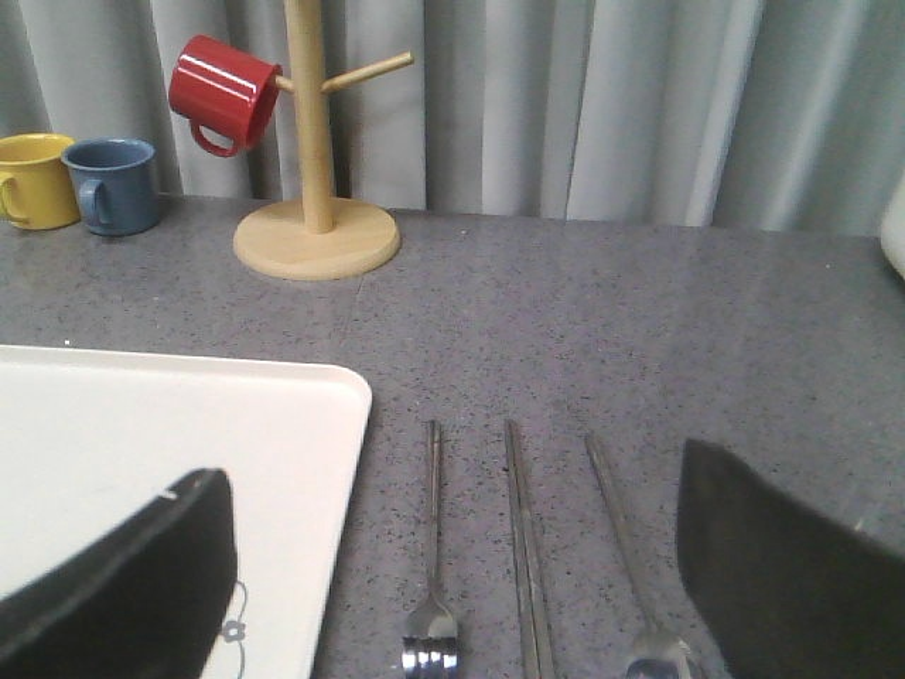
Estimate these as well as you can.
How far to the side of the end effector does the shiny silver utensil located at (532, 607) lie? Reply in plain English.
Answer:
3.6cm right, more or less.
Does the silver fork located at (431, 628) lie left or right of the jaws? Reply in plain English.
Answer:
Left, that's it.
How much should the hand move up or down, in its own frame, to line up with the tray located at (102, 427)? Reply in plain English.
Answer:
You'd move 13.5cm down.
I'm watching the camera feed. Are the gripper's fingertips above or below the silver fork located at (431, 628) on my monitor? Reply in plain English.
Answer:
The gripper's fingertips appear above the silver fork located at (431, 628) in the shot.
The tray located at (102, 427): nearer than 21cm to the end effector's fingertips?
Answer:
No
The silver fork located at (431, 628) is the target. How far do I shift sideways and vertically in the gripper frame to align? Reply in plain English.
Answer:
It's 1.2cm left and 17.4cm down.
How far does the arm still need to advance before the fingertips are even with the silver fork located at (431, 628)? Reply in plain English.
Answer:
About 15.5cm, forward only.
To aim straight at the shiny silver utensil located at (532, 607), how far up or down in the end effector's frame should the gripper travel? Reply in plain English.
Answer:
17.3cm down in the tool frame.
